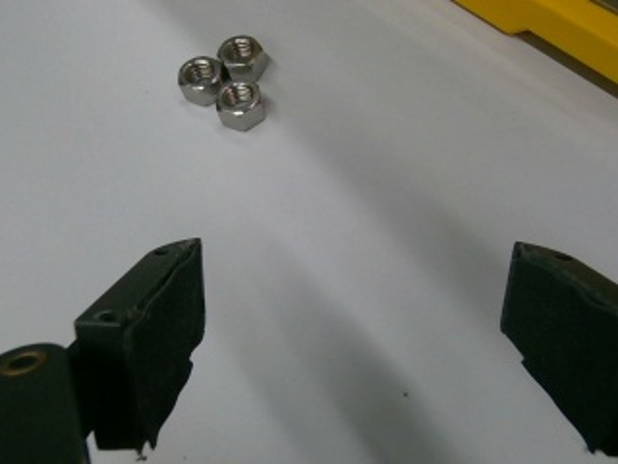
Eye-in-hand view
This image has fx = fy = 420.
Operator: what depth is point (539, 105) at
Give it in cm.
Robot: Roughly 18.9 centimeters from the viewpoint.
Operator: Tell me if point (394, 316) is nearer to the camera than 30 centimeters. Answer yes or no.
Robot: yes
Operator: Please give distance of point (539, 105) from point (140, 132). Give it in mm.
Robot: approx 188 millimeters
